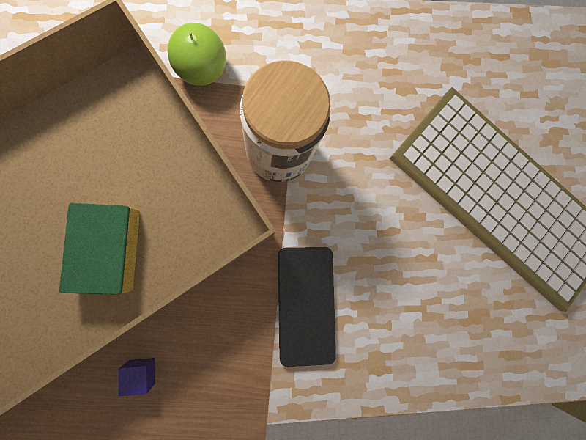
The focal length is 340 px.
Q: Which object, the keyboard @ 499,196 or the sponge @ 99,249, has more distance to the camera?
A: keyboard
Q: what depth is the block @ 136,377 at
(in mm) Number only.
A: 361
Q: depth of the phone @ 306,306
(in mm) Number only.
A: 405
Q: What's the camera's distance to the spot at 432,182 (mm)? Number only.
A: 430
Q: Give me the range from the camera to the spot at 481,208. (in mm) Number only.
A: 433
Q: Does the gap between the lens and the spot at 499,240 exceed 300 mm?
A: yes
